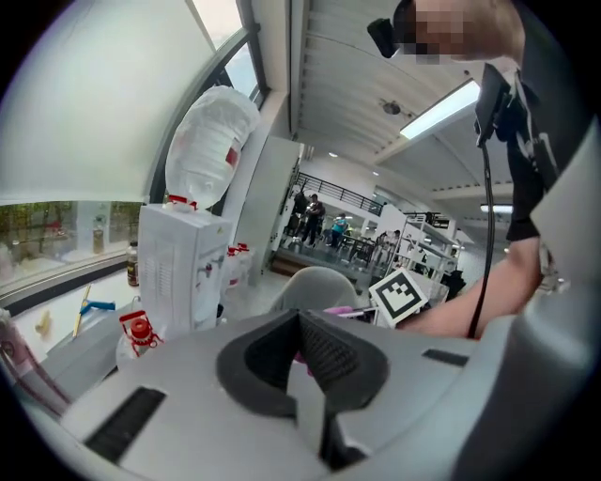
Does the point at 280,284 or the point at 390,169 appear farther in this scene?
the point at 390,169

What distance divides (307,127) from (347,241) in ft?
10.349

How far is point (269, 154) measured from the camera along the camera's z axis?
1.482 m

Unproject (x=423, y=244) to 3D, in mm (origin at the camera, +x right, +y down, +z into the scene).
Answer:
(2780, 56, 2589)

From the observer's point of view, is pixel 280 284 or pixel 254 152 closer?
pixel 254 152

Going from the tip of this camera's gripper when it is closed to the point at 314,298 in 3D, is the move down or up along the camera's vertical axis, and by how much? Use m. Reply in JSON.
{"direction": "down", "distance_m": 0.167}

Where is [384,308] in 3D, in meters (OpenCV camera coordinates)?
(0.123, 0.096, 0.176)

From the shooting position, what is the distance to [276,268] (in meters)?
2.380

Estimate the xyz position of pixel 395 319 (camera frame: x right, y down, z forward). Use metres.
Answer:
(0.135, 0.108, 0.160)

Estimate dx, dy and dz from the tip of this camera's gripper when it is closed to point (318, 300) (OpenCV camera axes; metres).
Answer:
(0.071, 0.177, 0.429)

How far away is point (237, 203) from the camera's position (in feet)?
5.055

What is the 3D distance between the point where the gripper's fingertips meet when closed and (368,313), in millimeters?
147

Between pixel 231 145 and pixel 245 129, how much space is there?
0.092 meters

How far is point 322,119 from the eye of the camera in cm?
209.1

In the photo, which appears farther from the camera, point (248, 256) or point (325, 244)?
point (325, 244)

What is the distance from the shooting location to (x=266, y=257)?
6.262ft

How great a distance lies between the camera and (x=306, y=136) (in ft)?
8.348

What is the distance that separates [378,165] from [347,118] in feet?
4.088

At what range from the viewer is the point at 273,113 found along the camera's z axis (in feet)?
4.568

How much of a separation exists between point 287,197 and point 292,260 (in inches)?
46.81

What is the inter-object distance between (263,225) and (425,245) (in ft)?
11.246

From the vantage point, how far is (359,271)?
3.227m

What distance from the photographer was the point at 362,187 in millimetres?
4084

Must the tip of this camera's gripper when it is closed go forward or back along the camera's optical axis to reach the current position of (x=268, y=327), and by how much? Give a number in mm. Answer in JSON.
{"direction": "back", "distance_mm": 32}

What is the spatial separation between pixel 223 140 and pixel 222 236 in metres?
0.363

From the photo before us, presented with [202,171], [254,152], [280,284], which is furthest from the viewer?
[280,284]

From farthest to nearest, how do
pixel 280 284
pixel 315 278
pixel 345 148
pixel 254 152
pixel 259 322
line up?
pixel 345 148, pixel 280 284, pixel 254 152, pixel 315 278, pixel 259 322
